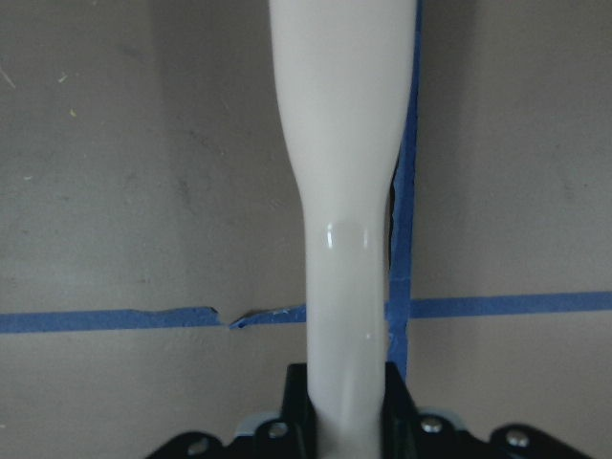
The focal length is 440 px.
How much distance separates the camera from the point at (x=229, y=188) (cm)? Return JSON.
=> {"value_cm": 18.6}
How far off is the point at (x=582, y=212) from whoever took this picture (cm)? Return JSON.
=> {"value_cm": 19.3}
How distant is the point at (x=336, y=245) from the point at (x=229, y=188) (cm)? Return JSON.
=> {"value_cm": 7.7}
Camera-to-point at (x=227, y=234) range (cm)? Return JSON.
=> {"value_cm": 19.2}
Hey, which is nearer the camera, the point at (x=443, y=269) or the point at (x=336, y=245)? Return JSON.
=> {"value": "point at (x=336, y=245)"}
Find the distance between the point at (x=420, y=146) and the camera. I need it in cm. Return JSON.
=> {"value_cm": 18.2}
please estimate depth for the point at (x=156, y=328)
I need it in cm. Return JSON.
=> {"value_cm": 20.4}
